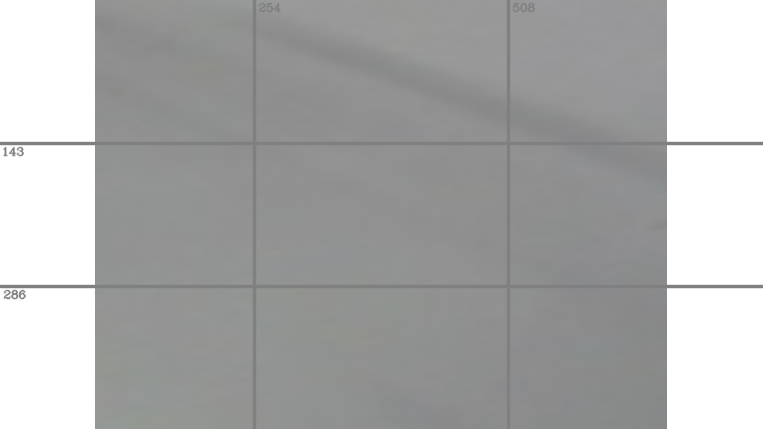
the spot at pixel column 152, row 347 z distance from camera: 255 millimeters
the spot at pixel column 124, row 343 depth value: 257 millimeters
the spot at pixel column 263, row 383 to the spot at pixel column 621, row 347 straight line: 99 millimeters
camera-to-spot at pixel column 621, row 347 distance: 245 millimeters
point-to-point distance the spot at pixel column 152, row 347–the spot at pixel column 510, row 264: 110 millimeters
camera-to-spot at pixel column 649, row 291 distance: 258 millimeters
